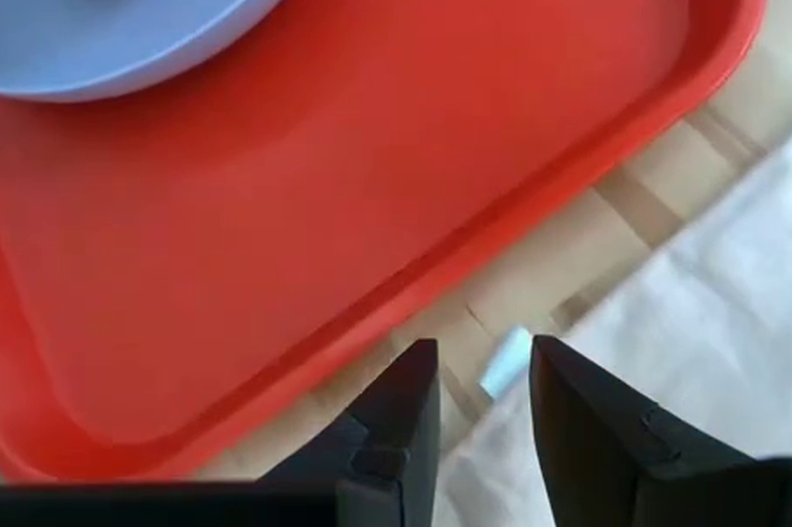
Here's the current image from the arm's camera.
Q1. How far does the hand have to reach forward to get level with the folded cloth napkin located at (765, 279)?
A1. about 8.1cm

Q2. Which way should I jog the tool to line it up with the folded cloth napkin located at (765, 279), left or right?
A2. right

